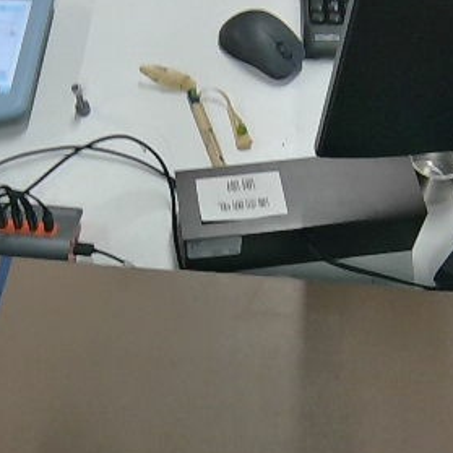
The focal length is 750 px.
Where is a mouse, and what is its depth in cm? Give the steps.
Location: (255, 36)
Edge pixels: (226, 21), (301, 62)
Span in pixels = √((301 − 226)² + (62 − 21)²) = 85 px
Actual span ≈ 9.7 cm
Distance from the camera = focal length × actual span / span in pixels = 750 × 9.7 / 85 = 85.6 cm
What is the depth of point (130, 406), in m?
0.558
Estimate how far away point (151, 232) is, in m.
0.753
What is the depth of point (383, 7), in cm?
47.8
